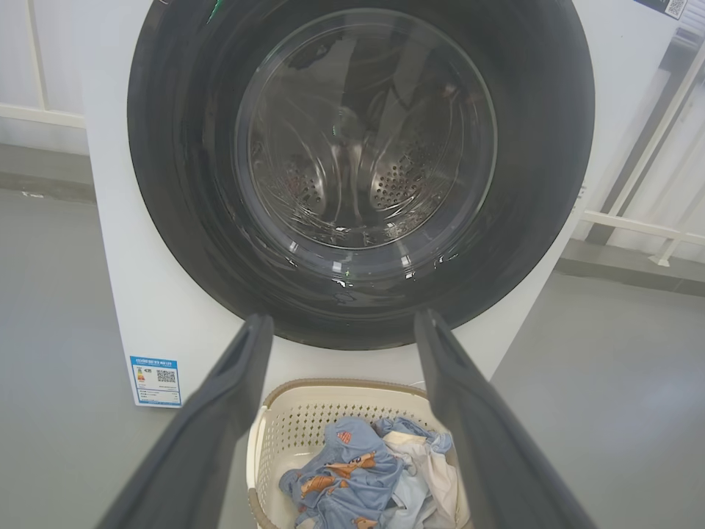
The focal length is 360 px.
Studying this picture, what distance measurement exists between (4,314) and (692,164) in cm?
197.1

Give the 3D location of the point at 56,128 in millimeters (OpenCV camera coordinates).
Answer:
(-923, -425, 1091)

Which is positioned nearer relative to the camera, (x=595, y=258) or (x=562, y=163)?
(x=562, y=163)

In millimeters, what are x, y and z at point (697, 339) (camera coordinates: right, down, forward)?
(1094, 240, 1114)

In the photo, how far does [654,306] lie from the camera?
1.27m

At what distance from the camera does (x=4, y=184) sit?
104.9 cm

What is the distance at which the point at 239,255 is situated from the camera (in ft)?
1.39

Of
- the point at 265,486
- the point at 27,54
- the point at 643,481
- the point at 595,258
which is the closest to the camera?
the point at 265,486

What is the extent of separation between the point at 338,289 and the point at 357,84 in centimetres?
24.8

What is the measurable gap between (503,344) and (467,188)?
10.76 inches

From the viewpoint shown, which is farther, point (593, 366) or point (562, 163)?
point (593, 366)

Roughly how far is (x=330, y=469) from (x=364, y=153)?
0.43 m

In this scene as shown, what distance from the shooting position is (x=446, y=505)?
45.4cm

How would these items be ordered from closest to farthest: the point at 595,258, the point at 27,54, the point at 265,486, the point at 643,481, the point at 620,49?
the point at 620,49, the point at 265,486, the point at 643,481, the point at 27,54, the point at 595,258

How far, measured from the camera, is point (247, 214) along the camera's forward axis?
42.2cm

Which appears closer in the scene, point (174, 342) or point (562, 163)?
point (562, 163)

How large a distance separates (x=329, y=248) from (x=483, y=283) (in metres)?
0.20

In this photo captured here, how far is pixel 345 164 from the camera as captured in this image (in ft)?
1.47

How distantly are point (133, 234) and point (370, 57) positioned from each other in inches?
12.99

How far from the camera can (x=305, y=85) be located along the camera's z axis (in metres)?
0.38

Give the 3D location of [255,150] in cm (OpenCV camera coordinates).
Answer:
(-10.7, -12.7, 40.2)

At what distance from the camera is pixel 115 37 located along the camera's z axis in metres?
0.31

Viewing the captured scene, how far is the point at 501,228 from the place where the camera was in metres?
0.43
